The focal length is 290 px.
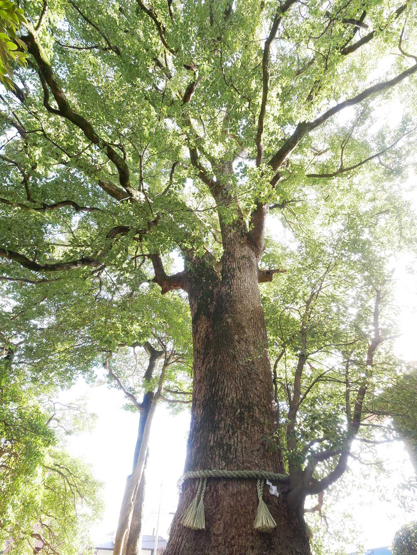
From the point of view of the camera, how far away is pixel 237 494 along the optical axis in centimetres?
203

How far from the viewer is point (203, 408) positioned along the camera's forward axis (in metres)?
2.69

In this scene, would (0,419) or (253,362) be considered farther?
(0,419)

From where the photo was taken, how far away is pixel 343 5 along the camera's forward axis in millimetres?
3709

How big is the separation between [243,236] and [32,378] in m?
6.51

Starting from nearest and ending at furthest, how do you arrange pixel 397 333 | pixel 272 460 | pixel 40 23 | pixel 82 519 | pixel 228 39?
pixel 272 460 < pixel 397 333 < pixel 40 23 < pixel 228 39 < pixel 82 519

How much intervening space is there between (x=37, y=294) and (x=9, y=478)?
3.87m

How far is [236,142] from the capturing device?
6082mm

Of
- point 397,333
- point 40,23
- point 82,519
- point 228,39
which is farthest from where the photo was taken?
point 82,519

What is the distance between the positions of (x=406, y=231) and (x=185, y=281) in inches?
171

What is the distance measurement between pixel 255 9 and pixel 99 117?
357 cm

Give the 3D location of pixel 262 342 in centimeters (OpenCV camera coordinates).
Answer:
(56, 68, 297)

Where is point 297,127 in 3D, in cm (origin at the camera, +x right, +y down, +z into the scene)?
(138, -233, 447)

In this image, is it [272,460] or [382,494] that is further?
[382,494]

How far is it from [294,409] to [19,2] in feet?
16.5

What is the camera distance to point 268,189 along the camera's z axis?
3924 millimetres

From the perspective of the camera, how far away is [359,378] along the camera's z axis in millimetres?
2316

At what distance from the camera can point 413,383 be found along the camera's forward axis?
7.25 feet

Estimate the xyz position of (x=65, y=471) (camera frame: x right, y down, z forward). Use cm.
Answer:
(-478, 650, 960)

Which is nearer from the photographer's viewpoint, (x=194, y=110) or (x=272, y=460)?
(x=272, y=460)

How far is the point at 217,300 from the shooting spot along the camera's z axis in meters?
3.66

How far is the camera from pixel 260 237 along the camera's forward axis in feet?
15.0

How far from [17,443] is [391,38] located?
9.91 metres
